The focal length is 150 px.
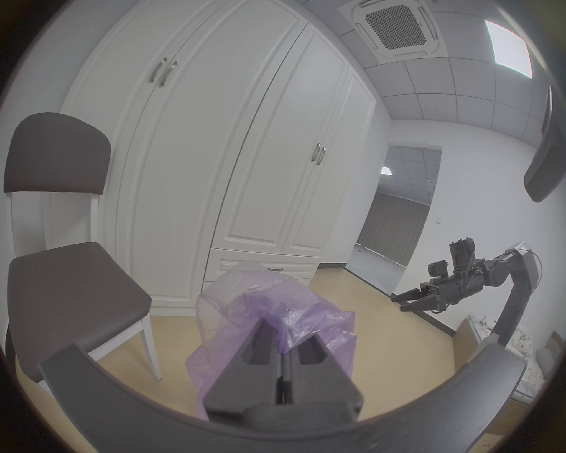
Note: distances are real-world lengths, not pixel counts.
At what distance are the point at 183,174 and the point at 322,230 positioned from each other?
865mm

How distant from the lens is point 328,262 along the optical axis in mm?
2306

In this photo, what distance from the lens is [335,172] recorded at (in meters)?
0.904

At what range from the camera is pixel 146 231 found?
46.5 cm

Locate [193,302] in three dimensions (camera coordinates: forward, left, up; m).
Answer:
(0.673, 0.462, -0.390)

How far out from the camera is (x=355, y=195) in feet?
6.963

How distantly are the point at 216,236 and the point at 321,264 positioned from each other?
6.139 ft

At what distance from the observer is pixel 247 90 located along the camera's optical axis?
480 mm

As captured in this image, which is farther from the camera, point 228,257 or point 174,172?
point 228,257

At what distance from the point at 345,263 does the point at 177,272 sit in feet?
8.836

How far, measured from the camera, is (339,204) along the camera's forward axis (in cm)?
103.0

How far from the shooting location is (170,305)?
0.605m

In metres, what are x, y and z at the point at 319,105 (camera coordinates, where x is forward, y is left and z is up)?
(0.672, -0.197, 0.652)

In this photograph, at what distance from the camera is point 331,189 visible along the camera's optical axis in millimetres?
935

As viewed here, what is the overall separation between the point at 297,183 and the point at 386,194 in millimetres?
6361

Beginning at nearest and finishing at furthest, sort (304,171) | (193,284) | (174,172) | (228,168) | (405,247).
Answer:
(174,172), (228,168), (193,284), (304,171), (405,247)

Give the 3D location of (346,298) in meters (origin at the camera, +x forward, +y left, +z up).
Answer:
(1.526, -0.711, -0.797)

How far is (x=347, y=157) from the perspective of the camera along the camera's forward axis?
3.022ft

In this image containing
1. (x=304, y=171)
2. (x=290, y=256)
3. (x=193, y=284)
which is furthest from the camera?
(x=290, y=256)

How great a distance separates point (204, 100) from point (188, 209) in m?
0.421

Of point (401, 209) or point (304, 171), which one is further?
point (401, 209)

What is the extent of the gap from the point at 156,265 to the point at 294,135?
0.857m

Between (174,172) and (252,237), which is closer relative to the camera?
(174,172)
